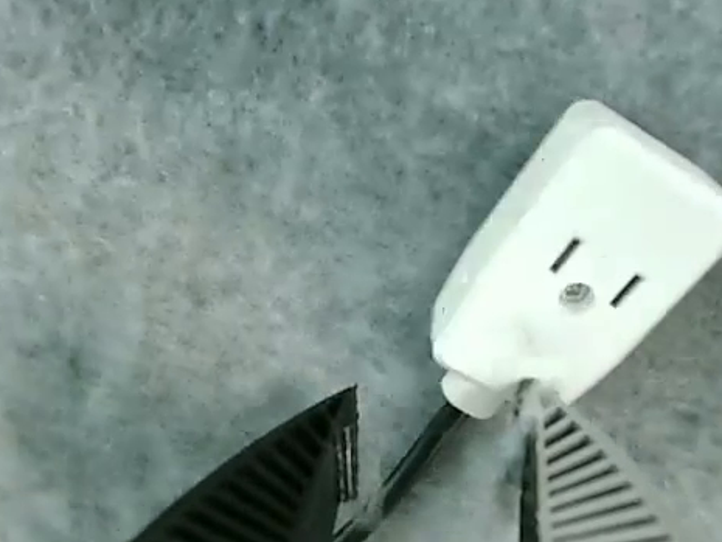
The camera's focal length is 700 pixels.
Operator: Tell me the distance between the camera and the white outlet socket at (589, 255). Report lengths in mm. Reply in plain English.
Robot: I'd estimate 108 millimeters.
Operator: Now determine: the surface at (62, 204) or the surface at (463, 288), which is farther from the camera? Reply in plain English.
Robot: The surface at (62, 204) is more distant.
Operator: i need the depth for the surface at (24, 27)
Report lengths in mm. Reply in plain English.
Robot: That's 133 millimeters.
